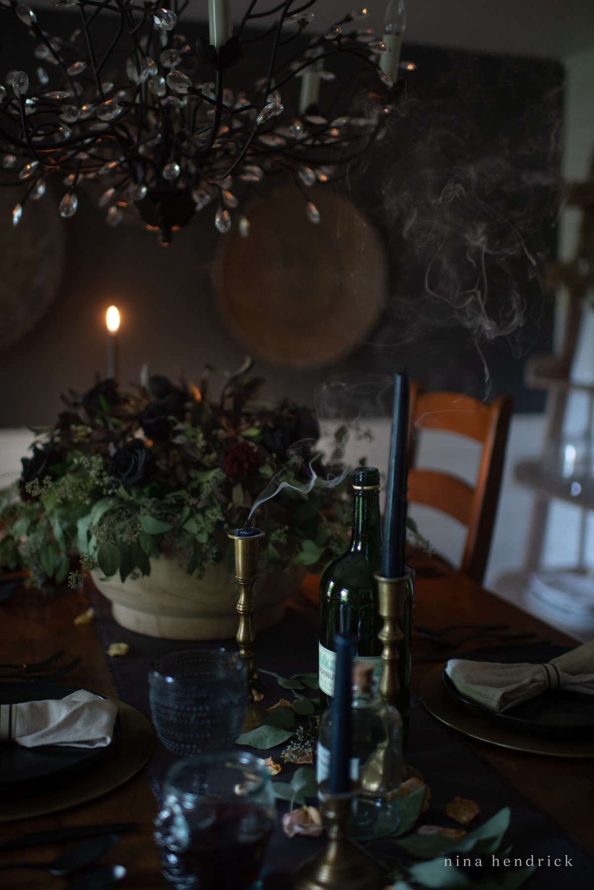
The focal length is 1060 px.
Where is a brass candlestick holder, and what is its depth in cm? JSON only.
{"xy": [247, 612], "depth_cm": 121.6}
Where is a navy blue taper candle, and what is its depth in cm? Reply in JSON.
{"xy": [397, 481], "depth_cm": 103.7}
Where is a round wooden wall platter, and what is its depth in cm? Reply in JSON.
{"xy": [301, 279], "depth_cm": 330.7}
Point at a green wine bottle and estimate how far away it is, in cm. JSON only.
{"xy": [353, 586], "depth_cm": 116.7}
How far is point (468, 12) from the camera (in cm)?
315.2
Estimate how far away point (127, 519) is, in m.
1.388
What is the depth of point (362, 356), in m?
3.508
